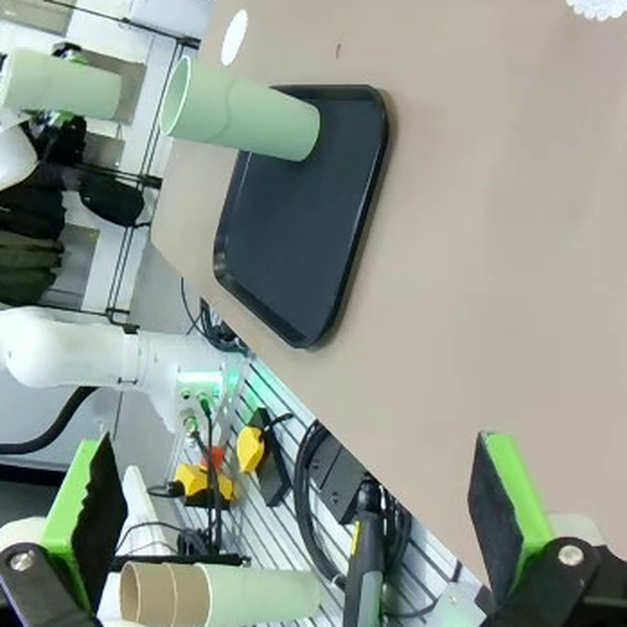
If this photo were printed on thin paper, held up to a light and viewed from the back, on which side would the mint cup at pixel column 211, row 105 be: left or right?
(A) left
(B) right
B
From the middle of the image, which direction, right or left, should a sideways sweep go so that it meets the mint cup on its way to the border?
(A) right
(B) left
B
